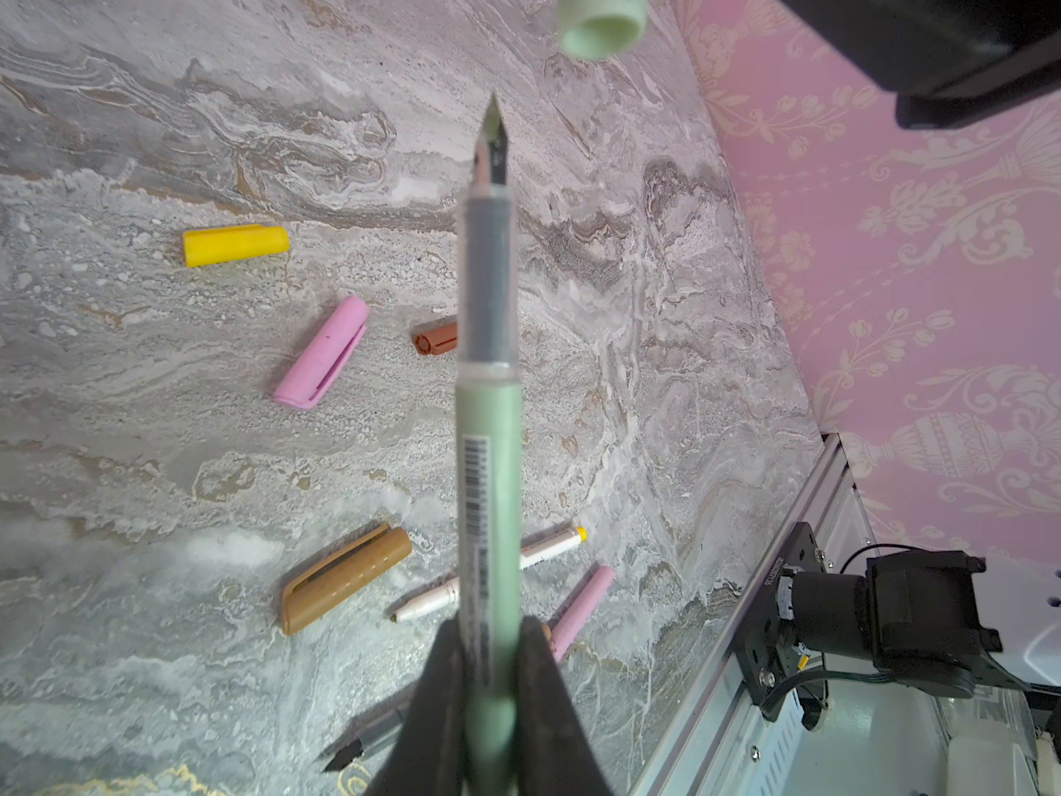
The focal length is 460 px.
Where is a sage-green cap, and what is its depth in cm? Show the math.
Location: (601, 18)
Opposite edges: (558, 18), (646, 18)
Size in the image = 646 - 558 = 88 px
Physical size ~ 1.2 cm
Distance = focal length * physical size / size in the image = 460 * 1.2 / 88 = 6.3 cm
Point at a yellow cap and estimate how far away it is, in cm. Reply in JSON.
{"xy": [236, 244], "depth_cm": 19.3}
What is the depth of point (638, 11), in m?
0.065
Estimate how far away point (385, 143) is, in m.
0.263
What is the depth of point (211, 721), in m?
0.164
